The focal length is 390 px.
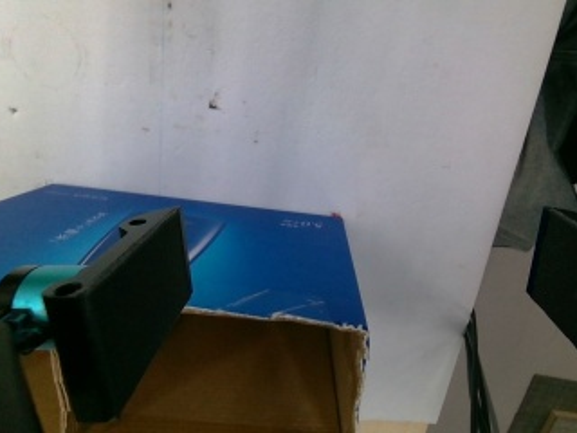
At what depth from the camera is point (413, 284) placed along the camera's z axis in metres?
0.368

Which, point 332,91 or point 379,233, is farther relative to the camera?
point 379,233

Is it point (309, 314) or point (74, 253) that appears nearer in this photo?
point (309, 314)

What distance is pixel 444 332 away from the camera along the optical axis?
385 mm

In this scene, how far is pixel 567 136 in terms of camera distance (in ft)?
1.365

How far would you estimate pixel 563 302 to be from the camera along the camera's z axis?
3.31 inches

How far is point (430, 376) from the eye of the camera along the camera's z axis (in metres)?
0.405

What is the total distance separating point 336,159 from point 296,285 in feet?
0.482

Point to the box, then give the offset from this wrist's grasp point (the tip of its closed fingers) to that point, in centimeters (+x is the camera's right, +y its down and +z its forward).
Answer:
(240, 251), offset (-5.0, 1.5, 14.0)

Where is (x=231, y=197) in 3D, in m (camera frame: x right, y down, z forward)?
(-0.048, -0.016, 0.344)

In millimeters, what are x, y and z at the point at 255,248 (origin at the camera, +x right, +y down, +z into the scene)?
(-21, 21, 261)

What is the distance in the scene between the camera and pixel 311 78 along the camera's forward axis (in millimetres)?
309

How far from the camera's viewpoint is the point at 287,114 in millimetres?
319

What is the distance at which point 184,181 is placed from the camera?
34.1 centimetres

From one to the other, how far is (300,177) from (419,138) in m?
0.106

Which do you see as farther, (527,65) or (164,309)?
(527,65)

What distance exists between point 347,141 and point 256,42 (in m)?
0.104

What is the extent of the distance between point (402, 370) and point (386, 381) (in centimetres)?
2.1
